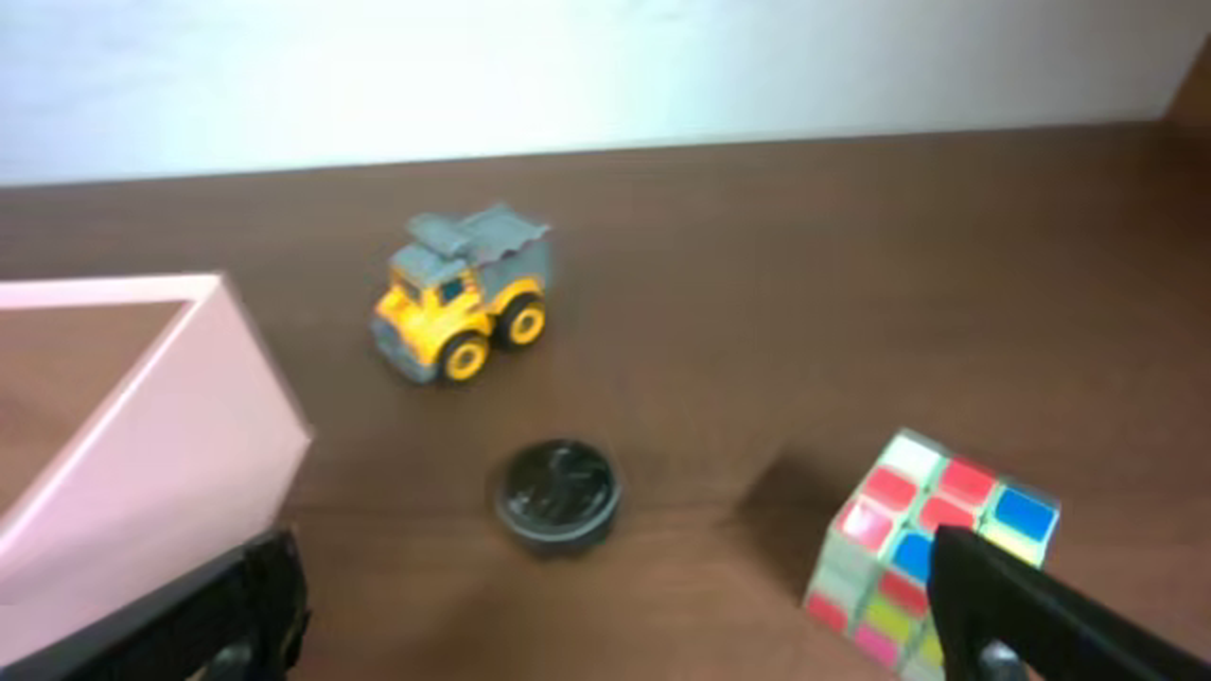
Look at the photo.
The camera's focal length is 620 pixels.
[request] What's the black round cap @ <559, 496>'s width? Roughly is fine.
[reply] 5 centimeters
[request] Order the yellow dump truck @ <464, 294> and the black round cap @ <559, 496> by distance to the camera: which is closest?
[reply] the black round cap
